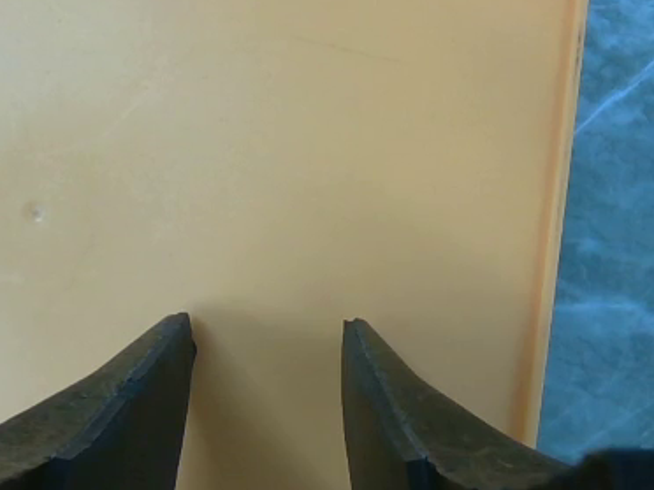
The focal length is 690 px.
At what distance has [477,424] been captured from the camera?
0.294 feet

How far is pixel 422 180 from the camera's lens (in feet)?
0.508

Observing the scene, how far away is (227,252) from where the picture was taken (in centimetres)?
15.1

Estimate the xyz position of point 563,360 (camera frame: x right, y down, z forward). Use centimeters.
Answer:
(10.4, 5.1, 31.1)

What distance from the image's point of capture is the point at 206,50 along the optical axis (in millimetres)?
151

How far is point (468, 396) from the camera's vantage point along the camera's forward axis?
0.154 metres

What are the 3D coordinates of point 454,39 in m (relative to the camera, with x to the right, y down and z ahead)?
(0.028, -0.046, 0.156)

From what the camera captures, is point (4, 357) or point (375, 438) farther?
point (4, 357)

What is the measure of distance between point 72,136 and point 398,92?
7.2 centimetres

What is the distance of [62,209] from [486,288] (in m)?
0.095

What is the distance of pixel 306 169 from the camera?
15.3cm

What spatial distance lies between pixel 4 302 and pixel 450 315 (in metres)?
0.098

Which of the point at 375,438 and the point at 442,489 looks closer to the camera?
the point at 442,489

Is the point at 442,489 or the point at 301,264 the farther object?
the point at 301,264

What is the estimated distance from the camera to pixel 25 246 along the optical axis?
0.147 metres

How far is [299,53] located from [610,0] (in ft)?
0.720

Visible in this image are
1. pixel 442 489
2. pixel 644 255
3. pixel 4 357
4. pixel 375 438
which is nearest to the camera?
pixel 442 489

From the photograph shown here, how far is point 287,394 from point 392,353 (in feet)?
0.131

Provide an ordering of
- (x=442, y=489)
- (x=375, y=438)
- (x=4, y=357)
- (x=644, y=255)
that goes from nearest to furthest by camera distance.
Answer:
(x=442, y=489) → (x=375, y=438) → (x=4, y=357) → (x=644, y=255)

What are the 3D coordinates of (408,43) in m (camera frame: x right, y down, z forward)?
(0.018, -0.045, 0.155)

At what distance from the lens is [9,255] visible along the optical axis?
0.481ft

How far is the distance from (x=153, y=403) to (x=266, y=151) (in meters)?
0.064

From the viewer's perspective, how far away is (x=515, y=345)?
0.155 m
